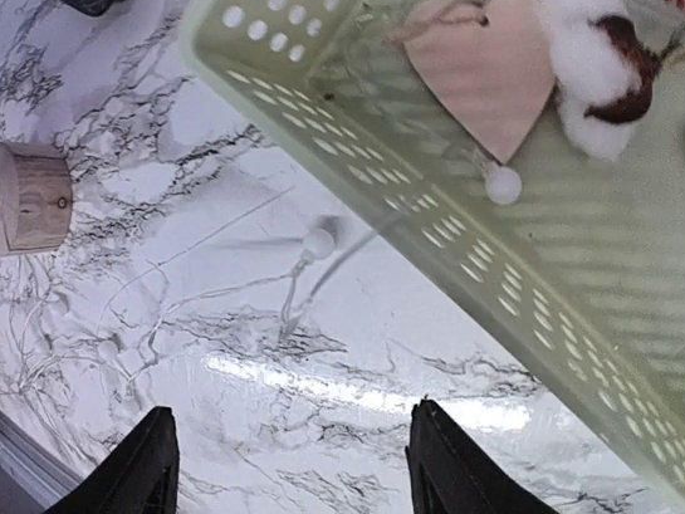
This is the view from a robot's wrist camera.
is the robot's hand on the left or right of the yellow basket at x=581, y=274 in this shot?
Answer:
Left.
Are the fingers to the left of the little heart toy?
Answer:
Yes.
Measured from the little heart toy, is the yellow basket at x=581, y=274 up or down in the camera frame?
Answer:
Down.
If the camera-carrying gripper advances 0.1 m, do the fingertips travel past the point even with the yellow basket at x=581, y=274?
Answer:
Yes.
